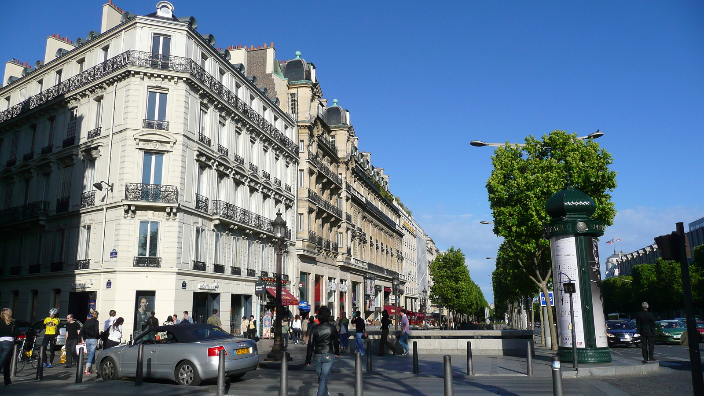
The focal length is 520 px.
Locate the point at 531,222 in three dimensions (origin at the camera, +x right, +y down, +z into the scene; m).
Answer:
(9.31, 1.26, 26.98)

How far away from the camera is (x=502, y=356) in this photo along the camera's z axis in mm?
20094

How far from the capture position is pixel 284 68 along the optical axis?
45.4 m

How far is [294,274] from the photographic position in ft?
127

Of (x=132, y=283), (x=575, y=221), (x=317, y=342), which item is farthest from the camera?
(x=132, y=283)

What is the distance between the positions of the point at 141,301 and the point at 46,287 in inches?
299

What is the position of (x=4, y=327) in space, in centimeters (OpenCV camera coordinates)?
(-798, 296, 1195)

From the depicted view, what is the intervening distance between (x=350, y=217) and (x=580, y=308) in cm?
3721

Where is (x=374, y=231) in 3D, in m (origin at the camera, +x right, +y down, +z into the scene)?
(2.70, 4.04, 63.31)

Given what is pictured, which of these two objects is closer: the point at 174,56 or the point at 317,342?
the point at 317,342

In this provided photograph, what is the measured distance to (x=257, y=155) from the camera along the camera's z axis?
35.2 meters

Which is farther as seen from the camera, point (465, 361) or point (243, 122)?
point (243, 122)

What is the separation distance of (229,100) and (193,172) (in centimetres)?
614

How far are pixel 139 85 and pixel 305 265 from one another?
19.4 metres

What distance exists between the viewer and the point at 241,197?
32.6 m

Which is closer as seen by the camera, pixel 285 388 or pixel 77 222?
pixel 285 388

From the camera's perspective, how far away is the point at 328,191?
47750 mm

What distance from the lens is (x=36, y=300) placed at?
29.3 m

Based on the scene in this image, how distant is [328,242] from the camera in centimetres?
4569

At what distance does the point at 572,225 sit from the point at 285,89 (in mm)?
31305

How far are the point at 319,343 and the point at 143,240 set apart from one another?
19064mm

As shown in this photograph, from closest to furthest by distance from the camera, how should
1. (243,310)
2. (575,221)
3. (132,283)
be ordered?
(575,221) → (132,283) → (243,310)

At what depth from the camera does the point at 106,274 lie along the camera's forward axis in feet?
82.9
